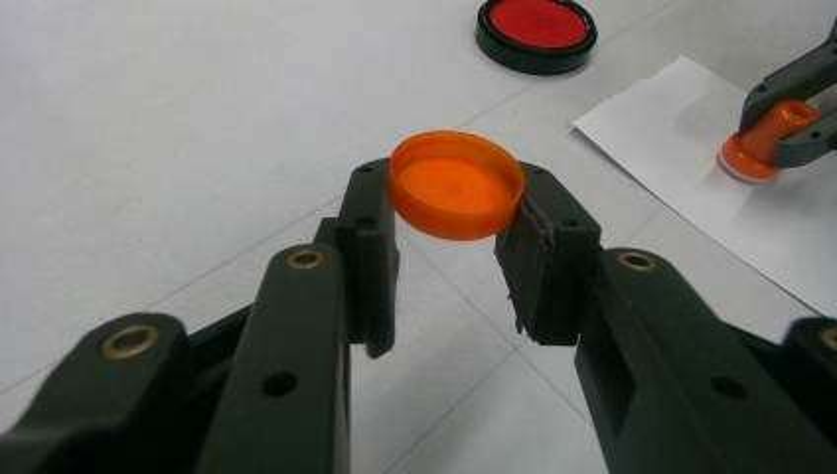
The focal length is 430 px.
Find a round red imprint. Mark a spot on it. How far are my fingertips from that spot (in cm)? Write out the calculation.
Where the fingertips would meet: at (437, 218), depth ≈ 10.8 cm
Round red imprint: at (535, 22), depth ≈ 24.5 cm
Ahead = object depth - fingertip depth = 24.5 - 10.8 = 13.7 cm
Right of the fingertips ≈ 6.3 cm
Down from the fingertips ≈ -11.9 cm
Total distance = √(ahead² + right² + down²) = √(13.7² + 6.3² + (-11.9)²) = 19.2 cm
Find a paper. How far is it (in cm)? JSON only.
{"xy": [660, 125], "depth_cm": 21.9}
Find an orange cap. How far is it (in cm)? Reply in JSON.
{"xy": [749, 149], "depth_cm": 19.3}
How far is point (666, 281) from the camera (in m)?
0.071
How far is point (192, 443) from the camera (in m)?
0.061
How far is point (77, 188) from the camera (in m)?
0.173
